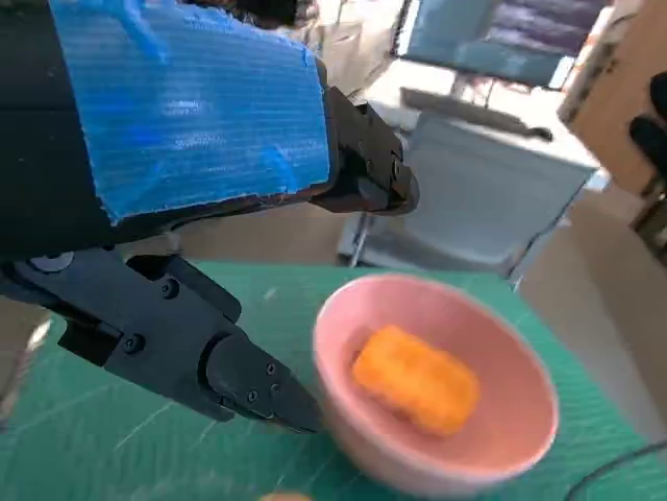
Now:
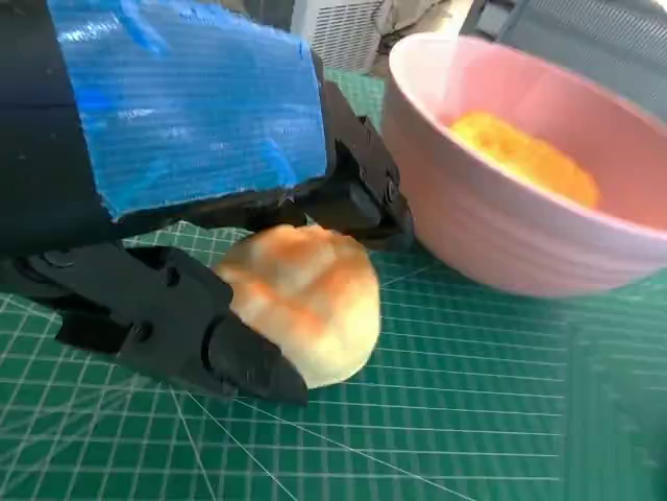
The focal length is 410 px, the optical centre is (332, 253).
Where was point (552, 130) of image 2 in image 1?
[438, 329]
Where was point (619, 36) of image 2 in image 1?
[490, 161]
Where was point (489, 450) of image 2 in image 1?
out of view
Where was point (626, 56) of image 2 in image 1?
[499, 175]
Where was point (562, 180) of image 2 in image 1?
[448, 380]
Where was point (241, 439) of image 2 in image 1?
out of view
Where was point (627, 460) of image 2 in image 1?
out of view
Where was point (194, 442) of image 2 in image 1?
out of view
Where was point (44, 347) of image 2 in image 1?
out of view
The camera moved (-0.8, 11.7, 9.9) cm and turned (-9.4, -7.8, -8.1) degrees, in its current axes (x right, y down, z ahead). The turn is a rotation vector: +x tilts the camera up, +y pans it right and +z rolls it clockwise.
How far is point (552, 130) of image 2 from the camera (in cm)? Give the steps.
In image 1: (438, 329)
Lens distortion: small
Without the rotation = (438, 329) rotated by (9.4, 7.8, 8.1) degrees = (490, 281)
Shift in y = 281 - 130 = 151 px
Pixels from centre = 281 - 253 = 28 px
Depth = (focal length * move down - pixels from centre * move ahead) / shift = (410 * 11.7 - 28 * 9.9) / 151 = (4797 - 277.2) / 151 = 4519.8 / 151 = 29.9 cm
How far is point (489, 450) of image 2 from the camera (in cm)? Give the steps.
In image 1: out of view, so can't triangulate
Depth by eye: about 18.1 cm
